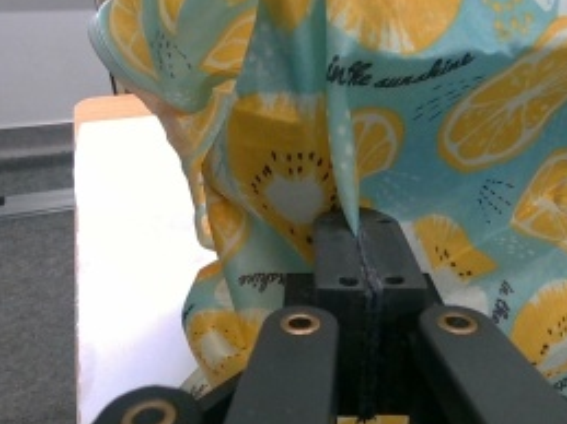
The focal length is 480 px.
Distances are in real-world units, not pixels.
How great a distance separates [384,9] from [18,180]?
4.964ft

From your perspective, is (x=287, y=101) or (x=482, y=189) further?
(x=482, y=189)

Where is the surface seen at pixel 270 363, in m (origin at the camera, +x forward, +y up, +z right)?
(0.062, -0.020, -0.002)

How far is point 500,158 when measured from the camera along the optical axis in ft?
0.455

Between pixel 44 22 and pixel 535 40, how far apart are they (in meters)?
1.466

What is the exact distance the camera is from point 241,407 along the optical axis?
0.054 meters

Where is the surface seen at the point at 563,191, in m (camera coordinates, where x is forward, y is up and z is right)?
(0.163, 0.007, 0.099)

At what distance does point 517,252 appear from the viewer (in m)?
0.156

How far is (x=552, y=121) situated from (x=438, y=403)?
0.105 m

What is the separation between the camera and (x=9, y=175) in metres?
1.418

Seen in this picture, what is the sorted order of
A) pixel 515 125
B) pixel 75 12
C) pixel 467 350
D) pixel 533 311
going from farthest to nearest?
pixel 75 12 → pixel 533 311 → pixel 515 125 → pixel 467 350

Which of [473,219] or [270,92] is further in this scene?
[473,219]

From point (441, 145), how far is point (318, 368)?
8.3 cm

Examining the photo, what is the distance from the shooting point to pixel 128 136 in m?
0.471

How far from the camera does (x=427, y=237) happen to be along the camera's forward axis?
140mm

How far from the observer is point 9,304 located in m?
1.057

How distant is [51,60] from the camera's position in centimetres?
138.1

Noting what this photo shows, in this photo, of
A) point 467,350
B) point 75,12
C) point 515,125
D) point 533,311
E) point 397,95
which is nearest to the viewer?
point 467,350

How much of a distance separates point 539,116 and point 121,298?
0.884ft

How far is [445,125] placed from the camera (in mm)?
118

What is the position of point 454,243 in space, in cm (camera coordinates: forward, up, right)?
(14.6, -1.0, 5.3)

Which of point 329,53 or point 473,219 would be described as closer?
point 329,53

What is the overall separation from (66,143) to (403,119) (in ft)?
5.293
